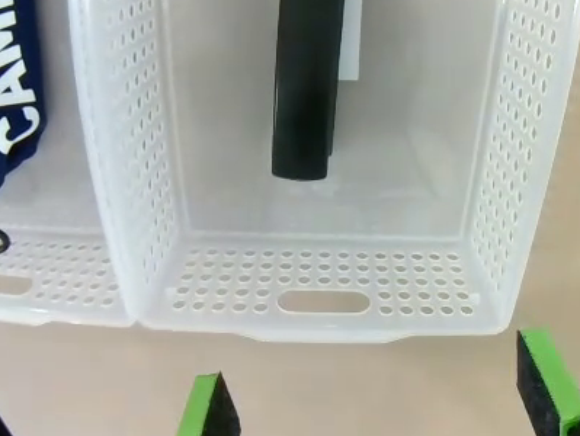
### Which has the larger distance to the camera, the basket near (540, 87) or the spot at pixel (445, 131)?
spot at pixel (445, 131)

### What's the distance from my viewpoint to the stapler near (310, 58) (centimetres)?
23.5

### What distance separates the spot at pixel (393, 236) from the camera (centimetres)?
33.7

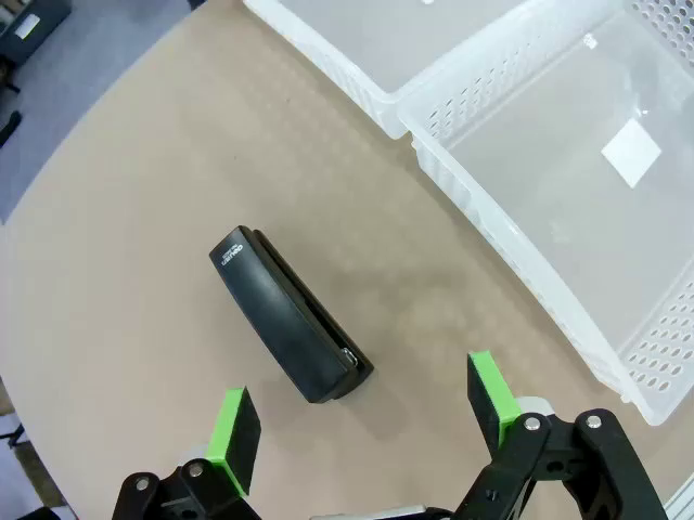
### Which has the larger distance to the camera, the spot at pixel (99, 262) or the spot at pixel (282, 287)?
spot at pixel (99, 262)

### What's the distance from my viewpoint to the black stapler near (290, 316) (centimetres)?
20.4

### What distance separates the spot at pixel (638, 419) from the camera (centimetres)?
20.7

